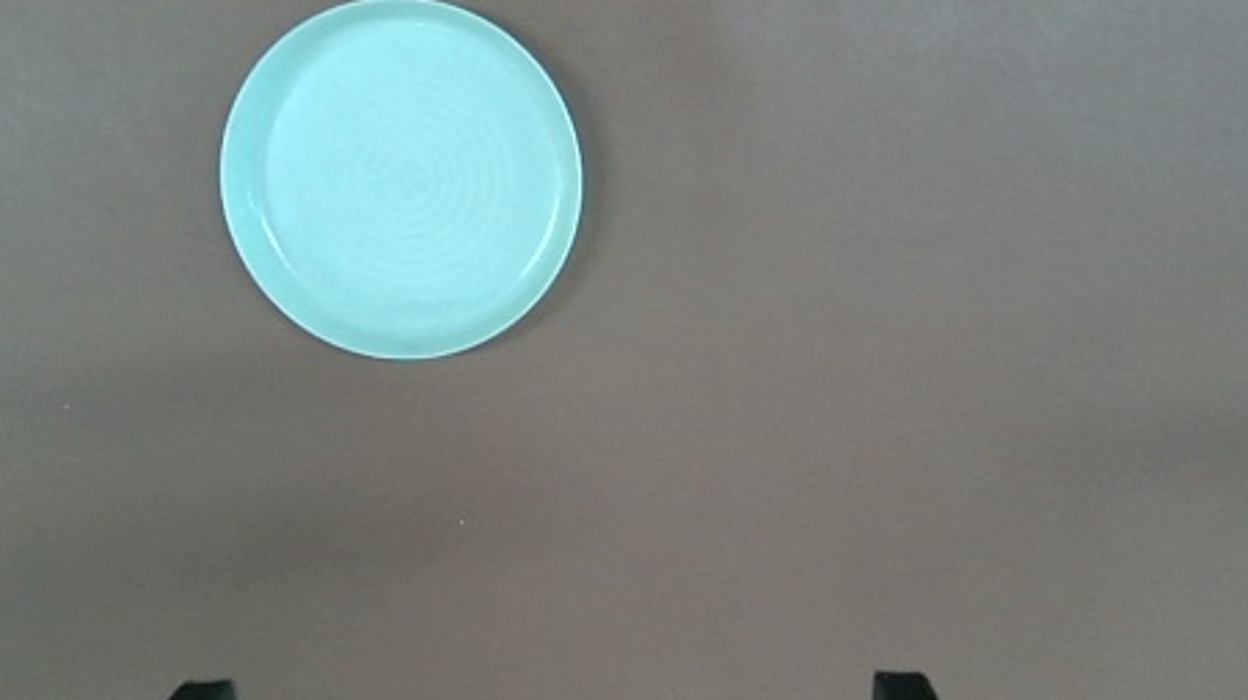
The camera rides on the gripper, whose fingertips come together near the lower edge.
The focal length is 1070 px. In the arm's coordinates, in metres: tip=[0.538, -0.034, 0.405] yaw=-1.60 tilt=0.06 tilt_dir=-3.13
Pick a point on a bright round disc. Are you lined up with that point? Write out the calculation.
Bright round disc: pixel (403, 169)
Where the gripper would land: (608, 294)
Gap right in the picture ≈ -0.106 m
Gap up in the picture ≈ 0.068 m
Picture right, in the arm's axes = (cos(yaw), sin(yaw)) = (cos(-1.60), sin(-1.60)) = (-0.029, -1.000)
Picture up, in the arm's axes = (-sin(yaw), cos(yaw)) = (1.000, -0.029)
Move = gap right × picture right + gap up × picture up = -0.106 × (-0.029, -1.000) + 0.068 × (1.000, -0.029) = (0.071, 0.104) m
Target = tip + move = (0.538, -0.034) + (0.071, 0.104) = (0.609, 0.070) m
Length of the move = √(0.071² + 0.104²) = 0.126 m
Lined up (within 0.02 m)? 0.126 ≥ 0.02, so no
